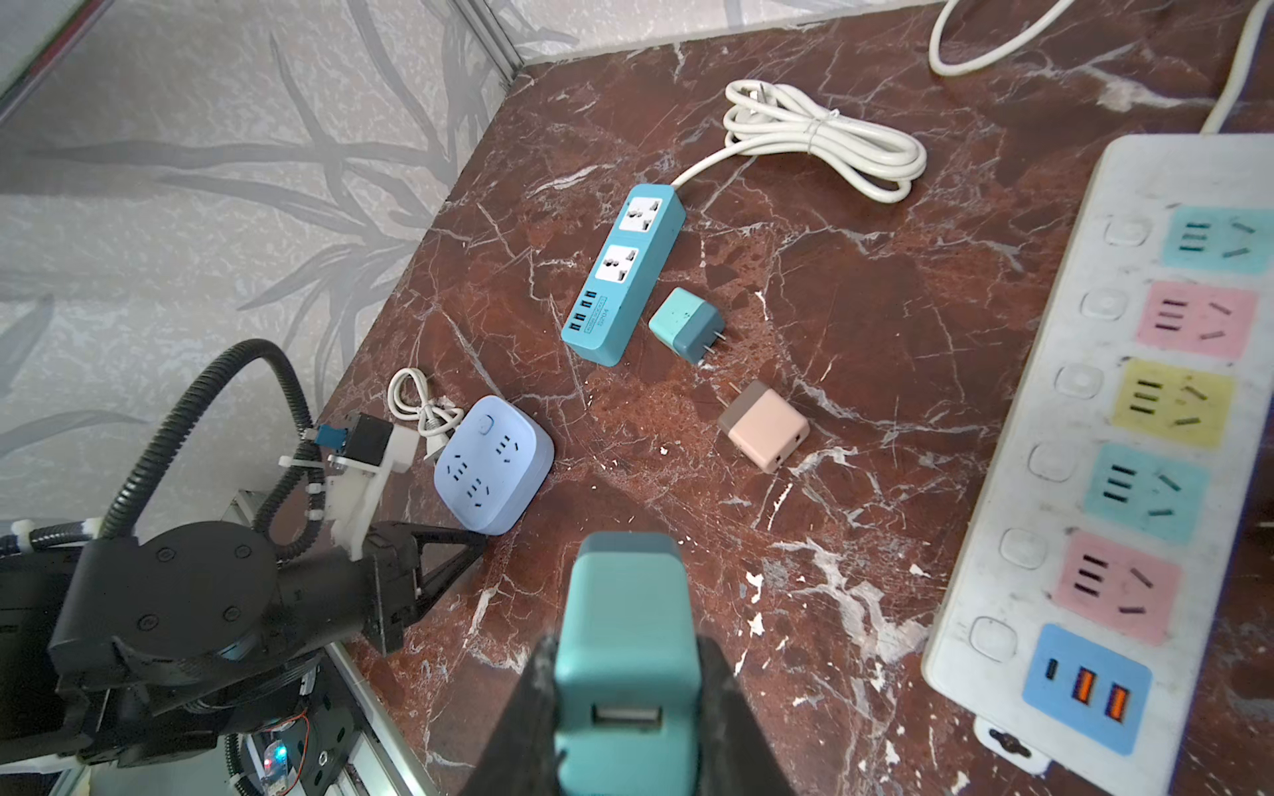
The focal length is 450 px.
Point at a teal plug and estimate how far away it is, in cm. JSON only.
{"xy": [687, 324], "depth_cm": 34.6}
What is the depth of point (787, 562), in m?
0.283
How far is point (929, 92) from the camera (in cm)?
35.1
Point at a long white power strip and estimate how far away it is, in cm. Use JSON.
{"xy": [1068, 639], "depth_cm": 19.5}
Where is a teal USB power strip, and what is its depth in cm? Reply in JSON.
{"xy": [621, 280], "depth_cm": 39.1}
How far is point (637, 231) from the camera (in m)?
0.404
